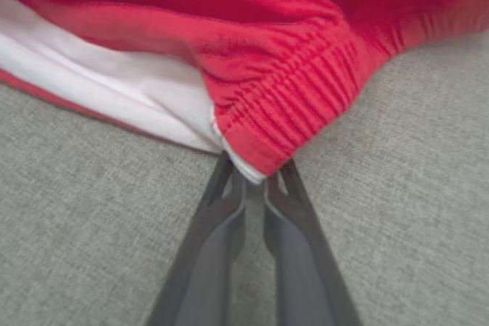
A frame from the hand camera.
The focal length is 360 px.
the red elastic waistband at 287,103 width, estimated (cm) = 1.9
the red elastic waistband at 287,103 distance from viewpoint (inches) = 3.5
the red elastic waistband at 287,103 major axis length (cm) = 4.4
